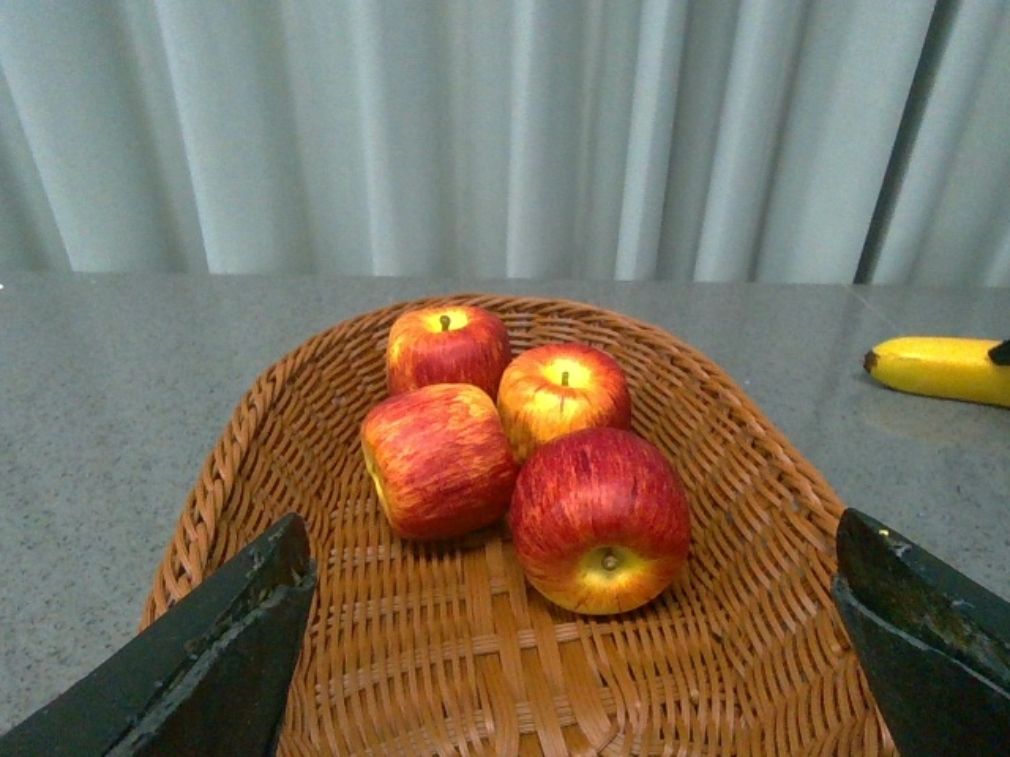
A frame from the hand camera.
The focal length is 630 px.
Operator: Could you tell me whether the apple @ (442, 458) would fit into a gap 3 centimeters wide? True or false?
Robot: False.
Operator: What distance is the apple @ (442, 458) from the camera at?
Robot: Approximately 257 millimeters.
